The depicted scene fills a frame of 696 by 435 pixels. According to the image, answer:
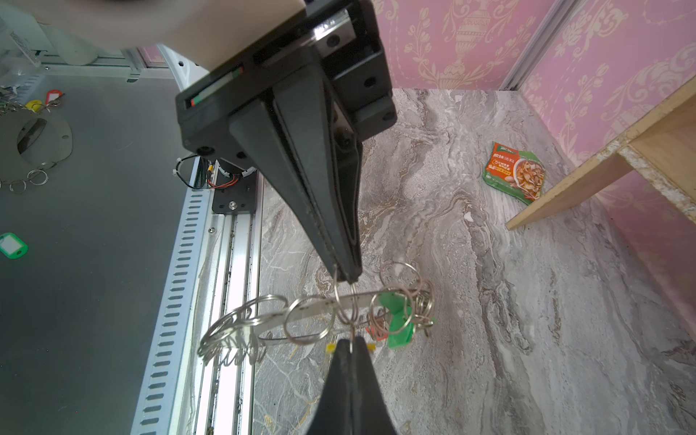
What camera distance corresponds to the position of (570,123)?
24.30 inches

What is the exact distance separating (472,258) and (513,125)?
409 mm

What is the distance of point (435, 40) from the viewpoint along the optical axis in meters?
0.644

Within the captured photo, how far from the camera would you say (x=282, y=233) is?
1.369ft

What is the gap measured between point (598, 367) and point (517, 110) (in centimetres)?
57.5

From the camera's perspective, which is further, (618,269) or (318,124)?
(618,269)

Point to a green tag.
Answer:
[398, 324]

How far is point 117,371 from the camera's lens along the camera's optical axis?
0.302 metres

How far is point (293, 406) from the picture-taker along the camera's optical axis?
12.02 inches

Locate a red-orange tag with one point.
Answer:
(374, 334)

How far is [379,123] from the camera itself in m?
0.144

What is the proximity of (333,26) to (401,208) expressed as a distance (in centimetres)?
39.0

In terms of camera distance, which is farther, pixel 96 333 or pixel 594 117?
pixel 594 117

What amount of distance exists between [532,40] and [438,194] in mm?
546

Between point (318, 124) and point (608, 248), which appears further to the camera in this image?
point (608, 248)

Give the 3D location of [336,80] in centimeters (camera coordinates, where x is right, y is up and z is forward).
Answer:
(-0.7, 5.9, 11.8)

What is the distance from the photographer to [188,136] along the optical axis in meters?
0.110

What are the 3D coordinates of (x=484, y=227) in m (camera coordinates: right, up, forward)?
(0.260, -0.029, 0.471)

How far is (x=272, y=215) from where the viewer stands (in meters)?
0.432
